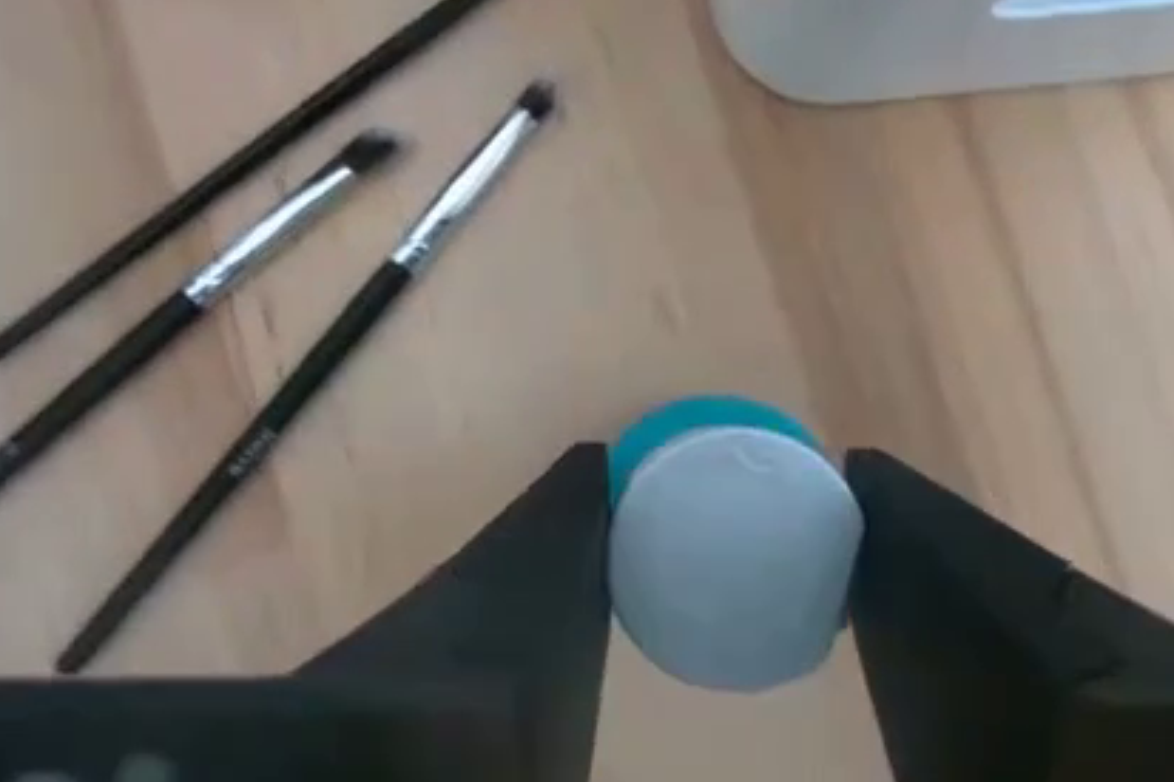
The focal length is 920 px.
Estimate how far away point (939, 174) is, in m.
0.196
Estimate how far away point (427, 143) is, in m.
0.191
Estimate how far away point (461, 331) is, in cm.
19.0
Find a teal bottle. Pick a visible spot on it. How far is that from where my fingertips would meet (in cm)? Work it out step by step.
Where the fingertips would meet: at (746, 529), depth ≈ 10.9 cm
Teal bottle: at (731, 547), depth ≈ 9.4 cm
Forward = object depth − fingertip depth = 9.4 − 10.9 = -1.5 cm
Right of the fingertips ≈ -0.3 cm
Down from the fingertips ≈ -0.1 cm
Straight-line distance = √(forward² + right² + down²) = √((-1.5)² + (-0.3)² + (-0.1)²) = 1.5 cm
